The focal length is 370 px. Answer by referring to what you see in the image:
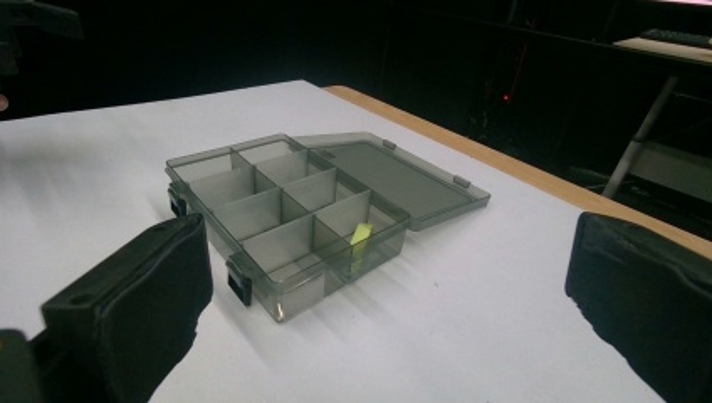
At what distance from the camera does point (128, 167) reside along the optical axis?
15.92 inches

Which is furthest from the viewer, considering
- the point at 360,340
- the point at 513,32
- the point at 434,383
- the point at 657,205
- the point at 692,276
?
the point at 657,205

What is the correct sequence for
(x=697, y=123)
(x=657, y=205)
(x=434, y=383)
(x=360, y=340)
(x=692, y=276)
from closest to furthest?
(x=692, y=276) < (x=434, y=383) < (x=360, y=340) < (x=697, y=123) < (x=657, y=205)

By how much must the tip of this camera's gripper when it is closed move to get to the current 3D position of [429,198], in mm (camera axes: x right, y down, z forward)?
(70, -9, 280)

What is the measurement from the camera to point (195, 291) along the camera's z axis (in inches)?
3.11

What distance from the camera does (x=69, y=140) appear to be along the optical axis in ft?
1.462

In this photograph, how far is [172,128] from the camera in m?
0.498

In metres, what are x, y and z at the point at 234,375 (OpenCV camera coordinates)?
(-0.073, 0.105, 0.218)

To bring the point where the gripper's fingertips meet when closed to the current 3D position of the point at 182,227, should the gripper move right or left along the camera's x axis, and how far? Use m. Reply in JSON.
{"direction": "left", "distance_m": 0.046}

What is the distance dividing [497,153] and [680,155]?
1299 mm

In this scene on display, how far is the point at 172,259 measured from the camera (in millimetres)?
71

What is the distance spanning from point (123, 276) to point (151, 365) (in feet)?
0.059

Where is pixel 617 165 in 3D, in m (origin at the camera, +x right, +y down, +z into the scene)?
(1.166, -0.160, 1.614)

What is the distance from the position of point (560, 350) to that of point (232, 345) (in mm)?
223

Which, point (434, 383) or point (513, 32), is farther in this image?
point (513, 32)

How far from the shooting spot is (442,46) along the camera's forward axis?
1.572 metres

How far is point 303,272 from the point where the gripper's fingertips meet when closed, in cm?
13.8

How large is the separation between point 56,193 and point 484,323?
40.7 cm

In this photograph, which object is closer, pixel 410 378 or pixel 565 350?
pixel 410 378

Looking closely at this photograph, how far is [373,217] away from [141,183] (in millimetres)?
246

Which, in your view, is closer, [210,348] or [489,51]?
[210,348]

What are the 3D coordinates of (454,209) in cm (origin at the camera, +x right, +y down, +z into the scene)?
(9.9, 0.8, 36.5)

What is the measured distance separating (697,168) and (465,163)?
55.69 inches

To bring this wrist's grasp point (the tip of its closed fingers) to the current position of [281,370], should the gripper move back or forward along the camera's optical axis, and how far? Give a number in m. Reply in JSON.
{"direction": "forward", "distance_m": 0.112}

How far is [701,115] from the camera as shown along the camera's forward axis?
1.362 metres

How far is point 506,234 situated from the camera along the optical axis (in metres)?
0.362

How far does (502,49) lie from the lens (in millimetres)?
1875
